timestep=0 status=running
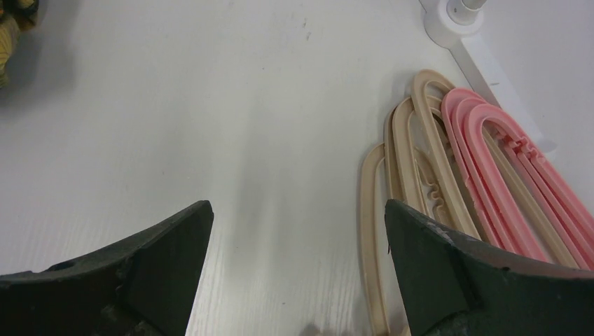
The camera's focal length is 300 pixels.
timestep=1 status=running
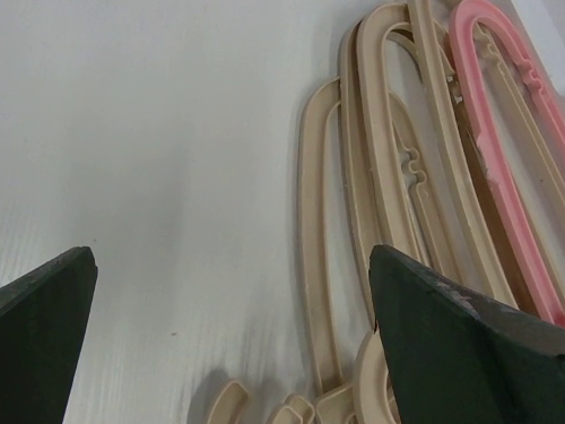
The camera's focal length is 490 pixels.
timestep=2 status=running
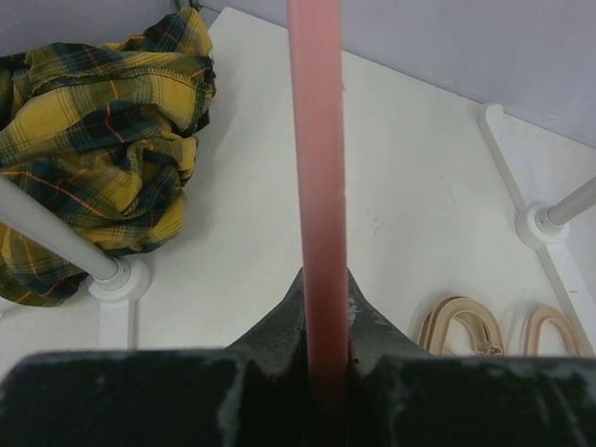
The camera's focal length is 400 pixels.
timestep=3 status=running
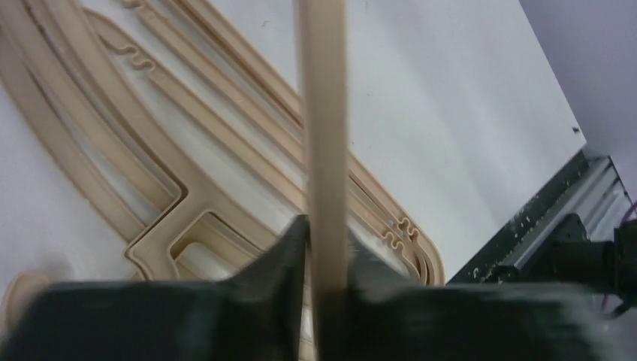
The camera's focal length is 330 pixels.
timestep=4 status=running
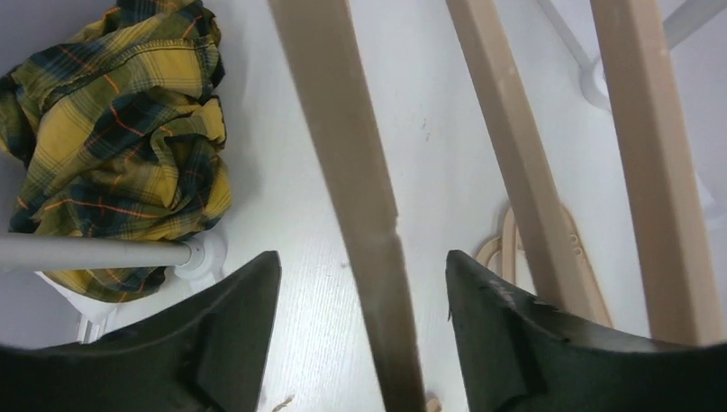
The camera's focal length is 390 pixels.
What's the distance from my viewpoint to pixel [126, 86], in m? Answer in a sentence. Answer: The depth is 0.341m.
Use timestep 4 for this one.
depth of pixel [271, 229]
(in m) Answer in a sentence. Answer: Its depth is about 0.452m.
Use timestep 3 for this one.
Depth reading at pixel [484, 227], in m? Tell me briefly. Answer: Roughly 0.383m from the viewpoint.
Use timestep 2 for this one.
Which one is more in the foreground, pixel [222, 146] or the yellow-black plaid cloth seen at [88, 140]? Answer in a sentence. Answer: The nearer one is the yellow-black plaid cloth seen at [88, 140].
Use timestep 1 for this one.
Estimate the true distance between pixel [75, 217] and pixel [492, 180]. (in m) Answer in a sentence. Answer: I'd say 0.241m.
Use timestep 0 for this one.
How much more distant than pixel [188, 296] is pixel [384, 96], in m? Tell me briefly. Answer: Roughly 0.205m.
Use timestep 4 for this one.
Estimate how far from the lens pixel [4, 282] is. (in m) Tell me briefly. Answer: Looks like 0.404m.
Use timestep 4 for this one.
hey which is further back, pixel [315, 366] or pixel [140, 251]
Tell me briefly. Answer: Looks like pixel [315, 366].
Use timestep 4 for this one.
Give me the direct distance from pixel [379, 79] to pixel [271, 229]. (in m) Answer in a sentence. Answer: It comes to 0.217m.
